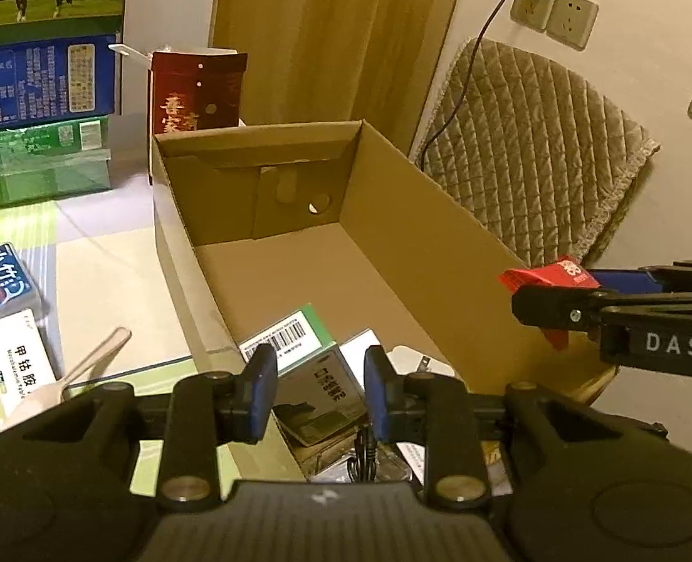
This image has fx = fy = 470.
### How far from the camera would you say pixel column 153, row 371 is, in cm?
34.3

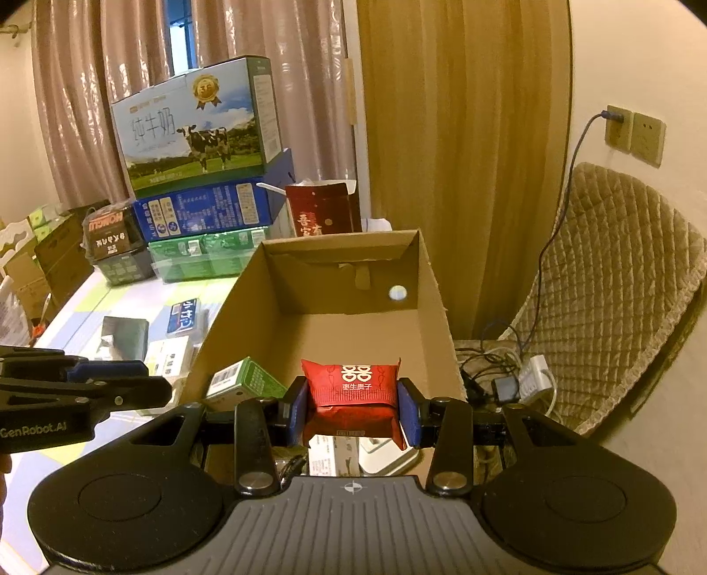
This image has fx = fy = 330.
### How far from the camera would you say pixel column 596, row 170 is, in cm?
49.9

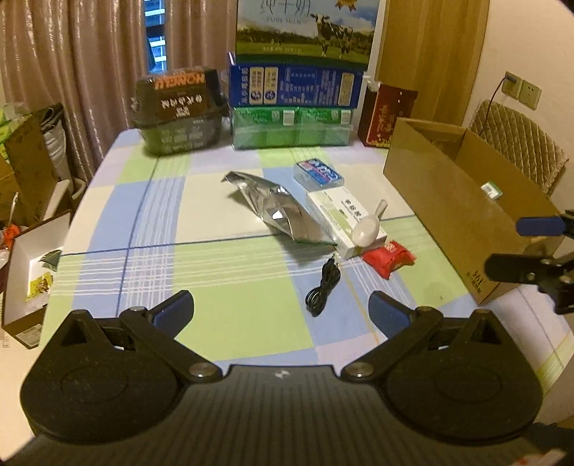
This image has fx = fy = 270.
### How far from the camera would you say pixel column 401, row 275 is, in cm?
33.7

